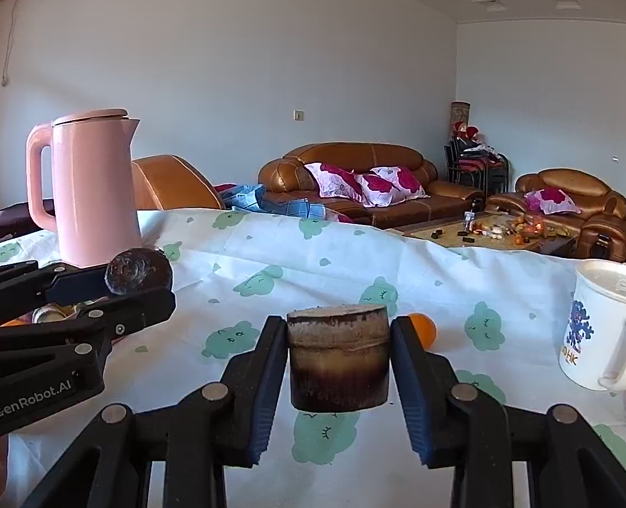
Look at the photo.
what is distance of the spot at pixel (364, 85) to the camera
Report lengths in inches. Close to 128.2 inches.
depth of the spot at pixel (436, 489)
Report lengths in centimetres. Roughly 15.7 centimetres from the viewpoint.
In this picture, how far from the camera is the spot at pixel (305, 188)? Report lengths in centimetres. 260.3 centimetres or so.
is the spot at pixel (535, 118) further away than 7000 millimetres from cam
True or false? false
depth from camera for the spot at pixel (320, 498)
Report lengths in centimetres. It's roughly 15.7 centimetres from the lens.
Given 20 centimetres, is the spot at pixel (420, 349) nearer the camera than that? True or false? true
